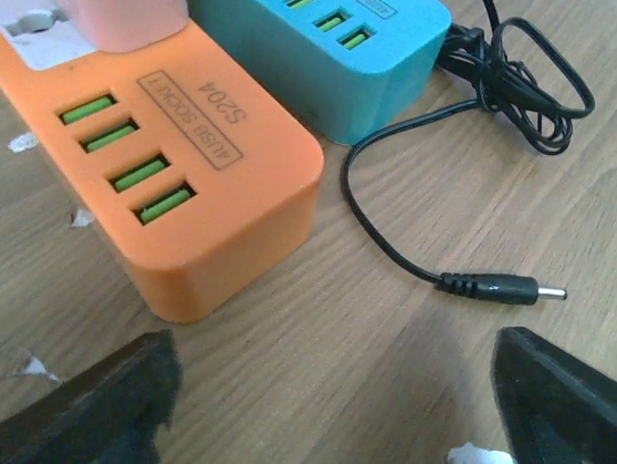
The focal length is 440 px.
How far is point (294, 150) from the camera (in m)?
0.099
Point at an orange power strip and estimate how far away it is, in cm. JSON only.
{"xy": [195, 171], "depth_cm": 9.2}
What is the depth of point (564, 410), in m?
0.069
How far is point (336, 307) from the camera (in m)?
0.114
